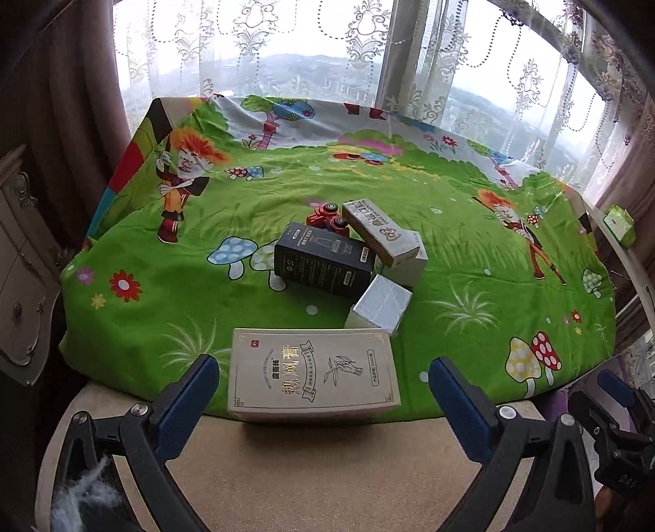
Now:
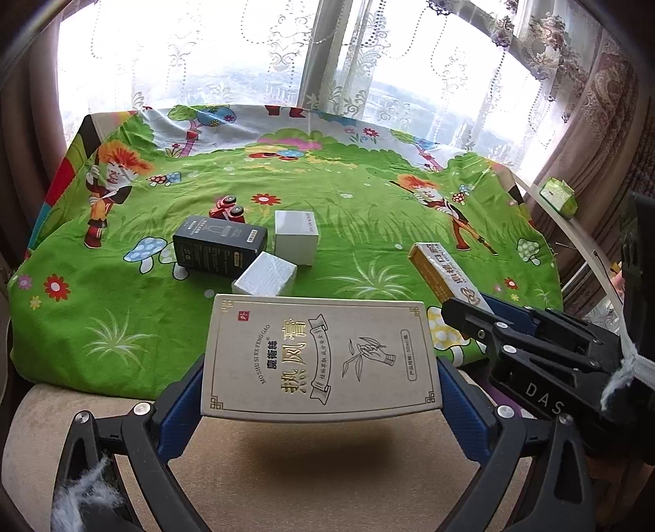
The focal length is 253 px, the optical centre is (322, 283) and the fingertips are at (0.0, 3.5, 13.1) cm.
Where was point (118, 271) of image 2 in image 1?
[201, 273]
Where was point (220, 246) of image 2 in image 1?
[331, 263]
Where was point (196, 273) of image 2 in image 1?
[296, 285]
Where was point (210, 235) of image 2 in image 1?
[319, 249]
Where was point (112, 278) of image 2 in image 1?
[194, 280]
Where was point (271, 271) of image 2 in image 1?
[389, 297]
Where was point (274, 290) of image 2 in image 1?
[394, 319]
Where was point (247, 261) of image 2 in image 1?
[360, 282]
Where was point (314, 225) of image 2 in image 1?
[422, 247]
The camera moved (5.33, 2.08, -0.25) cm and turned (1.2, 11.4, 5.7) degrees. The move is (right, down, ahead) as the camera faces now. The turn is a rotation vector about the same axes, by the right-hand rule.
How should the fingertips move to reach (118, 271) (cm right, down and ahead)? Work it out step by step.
Same point in image 1: (201, 273)
Lens distortion: too large to triangulate
Depth: about 19.5 cm
Right of the camera: about -20.9 cm
Down from the camera: about -1.2 cm
Offset = (right, down, depth) - fingertips = (-20.9, -1.2, 19.5) - (0.0, 3.5, 13.1) = (-20.9, -4.7, 6.4) cm
If I closed now, would that point be between the fingertips? no
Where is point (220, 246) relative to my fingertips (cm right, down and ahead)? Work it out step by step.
Same point in image 1: (331, 263)
Lens distortion: too large to triangulate
Depth: about 20.2 cm
Right of the camera: about -8.7 cm
Down from the camera: about -3.1 cm
Offset = (right, down, depth) - fingertips = (-8.7, -3.1, 20.2) - (0.0, 3.5, 13.1) = (-8.7, -6.6, 7.1) cm
If I closed now, would that point be between the fingertips? no
